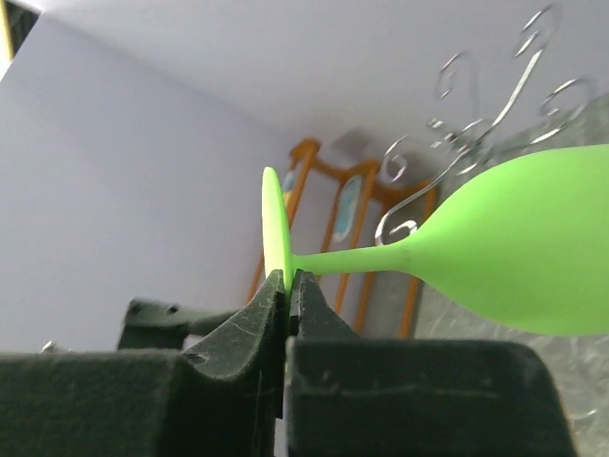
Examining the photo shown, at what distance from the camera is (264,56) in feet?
2.669

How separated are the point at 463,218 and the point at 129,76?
91.0cm

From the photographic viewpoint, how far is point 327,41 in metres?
0.736

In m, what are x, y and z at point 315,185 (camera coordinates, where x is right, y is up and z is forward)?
(0.026, 0.103, 1.032)

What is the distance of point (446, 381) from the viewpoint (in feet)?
0.107

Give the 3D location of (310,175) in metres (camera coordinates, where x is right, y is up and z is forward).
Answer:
(0.015, 0.129, 1.030)

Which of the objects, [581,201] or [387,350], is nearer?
[387,350]

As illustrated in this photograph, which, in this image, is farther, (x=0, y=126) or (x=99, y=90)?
(x=99, y=90)

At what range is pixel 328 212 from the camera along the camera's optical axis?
40.66 inches

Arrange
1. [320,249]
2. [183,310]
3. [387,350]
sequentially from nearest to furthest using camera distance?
[387,350] < [183,310] < [320,249]

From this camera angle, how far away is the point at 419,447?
3.0 centimetres

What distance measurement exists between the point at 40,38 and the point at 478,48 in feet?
2.681

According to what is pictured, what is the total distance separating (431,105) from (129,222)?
0.628 metres

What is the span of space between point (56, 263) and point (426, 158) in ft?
2.577

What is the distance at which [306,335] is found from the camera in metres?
0.087

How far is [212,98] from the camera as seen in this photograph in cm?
96.9

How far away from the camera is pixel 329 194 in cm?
104.2

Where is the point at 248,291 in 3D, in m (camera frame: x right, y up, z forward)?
(-0.119, -0.135, 0.912)

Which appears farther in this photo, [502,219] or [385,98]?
[385,98]

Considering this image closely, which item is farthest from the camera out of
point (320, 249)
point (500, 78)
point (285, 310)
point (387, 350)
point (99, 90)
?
point (320, 249)

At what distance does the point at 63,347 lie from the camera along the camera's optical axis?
75.0 centimetres

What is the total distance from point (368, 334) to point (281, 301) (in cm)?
87.4

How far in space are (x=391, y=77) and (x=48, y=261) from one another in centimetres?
70.4
